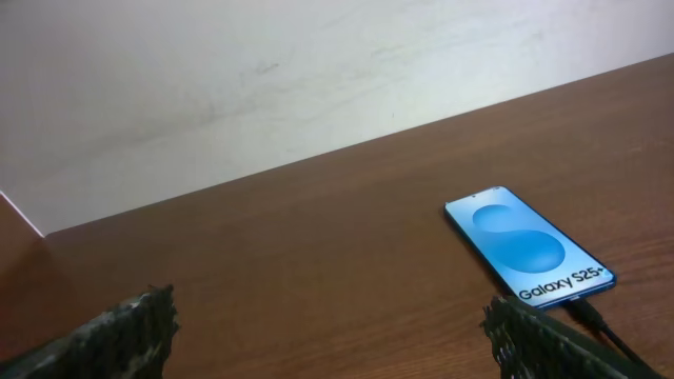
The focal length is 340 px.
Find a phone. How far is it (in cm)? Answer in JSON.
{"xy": [546, 268], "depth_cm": 28.1}
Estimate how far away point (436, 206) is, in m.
0.406
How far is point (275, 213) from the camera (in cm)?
49.4
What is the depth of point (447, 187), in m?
0.433
